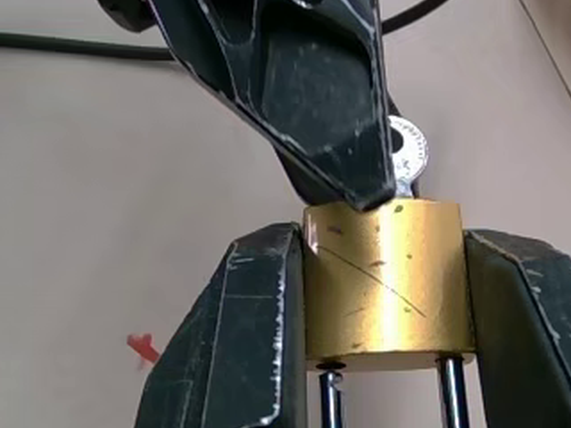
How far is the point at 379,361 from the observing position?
99mm

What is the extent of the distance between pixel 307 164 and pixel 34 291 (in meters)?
0.157

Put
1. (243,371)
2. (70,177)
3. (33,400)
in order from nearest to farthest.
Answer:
(243,371)
(33,400)
(70,177)

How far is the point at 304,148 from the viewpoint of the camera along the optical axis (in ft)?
0.318

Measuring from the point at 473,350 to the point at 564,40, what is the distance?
1.007 ft

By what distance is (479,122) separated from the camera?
1.028ft

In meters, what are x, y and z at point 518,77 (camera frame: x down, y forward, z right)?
(-0.066, 0.335, 0.113)

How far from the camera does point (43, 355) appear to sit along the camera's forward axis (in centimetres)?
21.7

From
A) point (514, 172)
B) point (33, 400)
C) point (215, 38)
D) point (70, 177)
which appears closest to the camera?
point (215, 38)

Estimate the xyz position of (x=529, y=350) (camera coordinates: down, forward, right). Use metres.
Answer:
(0.015, 0.074, 0.026)

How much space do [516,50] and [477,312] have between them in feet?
0.920

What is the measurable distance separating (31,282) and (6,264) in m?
0.010

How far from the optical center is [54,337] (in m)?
0.220

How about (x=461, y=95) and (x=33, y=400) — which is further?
(x=461, y=95)

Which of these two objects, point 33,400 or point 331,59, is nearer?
point 331,59

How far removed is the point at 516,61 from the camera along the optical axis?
13.44 inches

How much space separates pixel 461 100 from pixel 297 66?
241 millimetres

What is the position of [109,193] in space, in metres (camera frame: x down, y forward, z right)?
(-0.007, 0.254, -0.061)

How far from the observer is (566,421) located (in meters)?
0.064

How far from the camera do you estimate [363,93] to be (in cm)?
9.5

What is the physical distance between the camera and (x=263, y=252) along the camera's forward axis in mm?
90

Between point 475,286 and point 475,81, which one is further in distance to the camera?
point 475,81

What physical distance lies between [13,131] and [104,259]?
62mm
